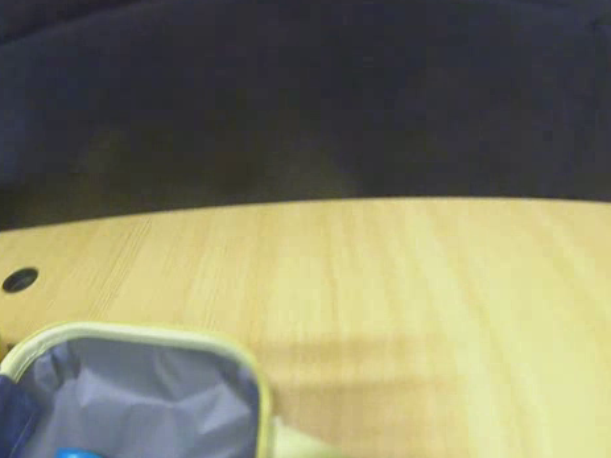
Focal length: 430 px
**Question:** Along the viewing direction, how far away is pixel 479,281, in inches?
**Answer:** ~16.8 inches

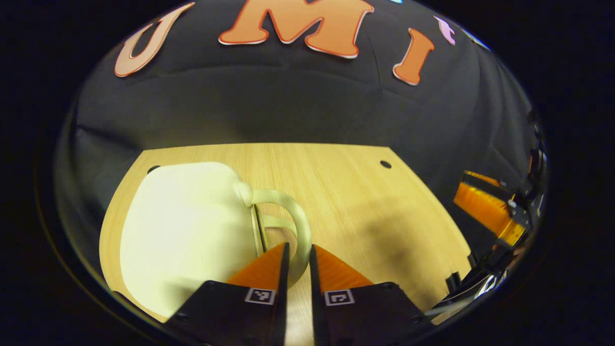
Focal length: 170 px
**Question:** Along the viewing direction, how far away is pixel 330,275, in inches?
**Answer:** ~3.5 inches

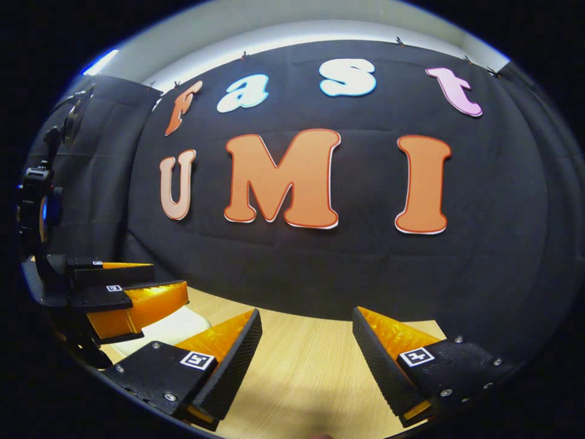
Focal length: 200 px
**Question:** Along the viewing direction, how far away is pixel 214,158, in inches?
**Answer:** ~24.6 inches

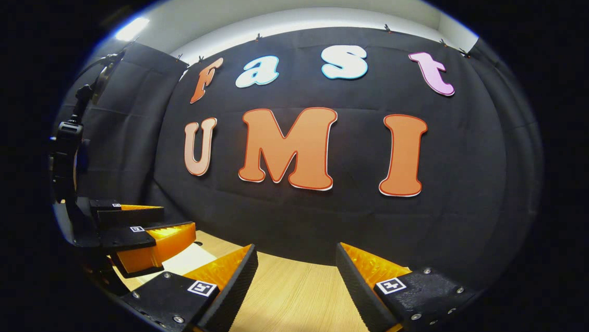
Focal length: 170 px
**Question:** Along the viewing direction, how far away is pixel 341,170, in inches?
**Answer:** ~20.2 inches

